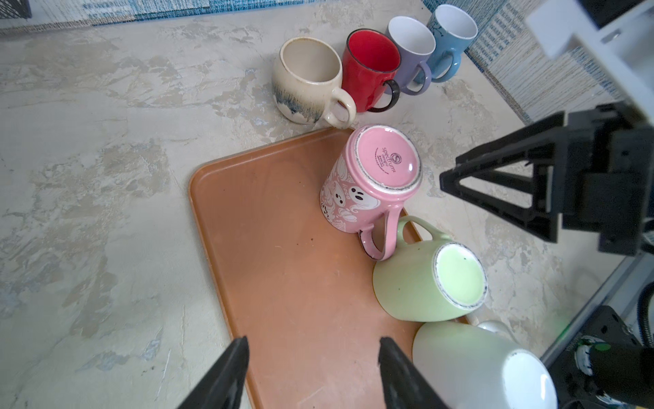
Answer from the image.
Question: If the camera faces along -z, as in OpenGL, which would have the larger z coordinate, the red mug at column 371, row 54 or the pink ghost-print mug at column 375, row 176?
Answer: The pink ghost-print mug.

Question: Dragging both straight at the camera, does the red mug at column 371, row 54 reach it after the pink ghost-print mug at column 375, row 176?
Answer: Yes.

